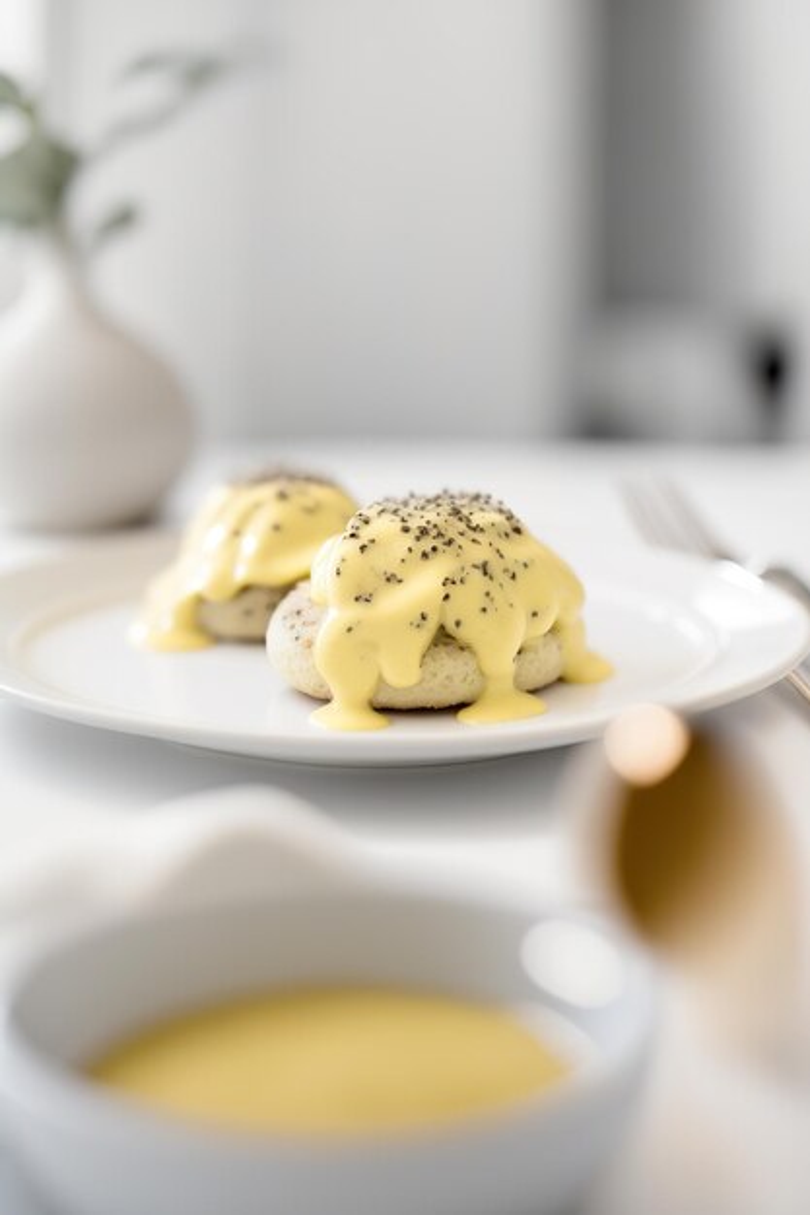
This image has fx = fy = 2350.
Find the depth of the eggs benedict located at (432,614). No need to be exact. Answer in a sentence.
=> I'd say 65 cm.
